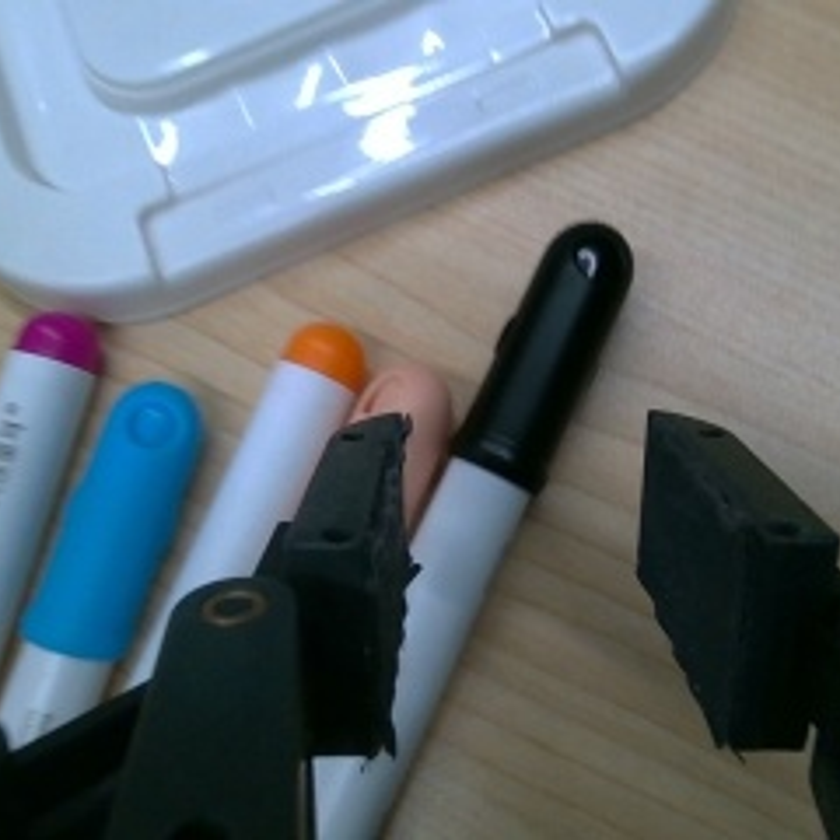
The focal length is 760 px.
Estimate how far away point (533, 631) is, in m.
0.131
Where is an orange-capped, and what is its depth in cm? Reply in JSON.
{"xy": [292, 449], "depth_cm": 12.8}
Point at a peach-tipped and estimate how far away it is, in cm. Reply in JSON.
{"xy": [411, 411], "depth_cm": 12.7}
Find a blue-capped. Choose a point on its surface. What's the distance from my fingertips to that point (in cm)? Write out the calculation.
Where the fingertips would meet: pixel (520, 464), depth ≈ 11.2 cm
Blue-capped: pixel (113, 526), depth ≈ 12.8 cm
Forward = object depth − fingertip depth = 12.8 − 11.2 = 1.6 cm
Right of the fingertips ≈ -6.8 cm
Down from the fingertips ≈ 1.2 cm
Total distance = √(forward² + right² + down²) = √(1.6² + (-6.8)² + 1.2²) = 7.1 cm
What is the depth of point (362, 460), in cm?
8.6
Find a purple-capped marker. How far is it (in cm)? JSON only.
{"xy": [8, 481], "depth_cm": 13.3}
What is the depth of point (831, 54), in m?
0.146
